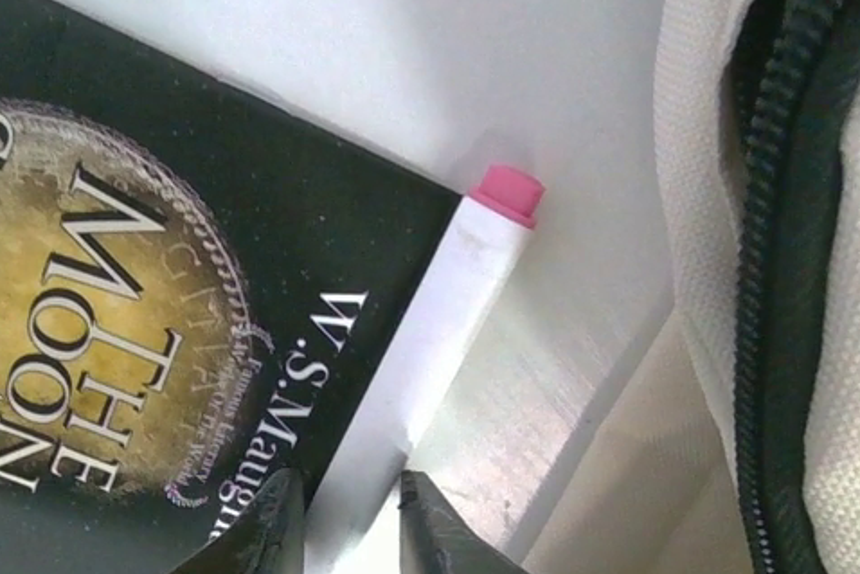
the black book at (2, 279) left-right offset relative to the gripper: Left 5.9 cm.
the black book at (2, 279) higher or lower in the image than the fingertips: Higher.
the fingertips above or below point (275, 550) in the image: Above.
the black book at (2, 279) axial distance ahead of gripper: 1.8 cm.
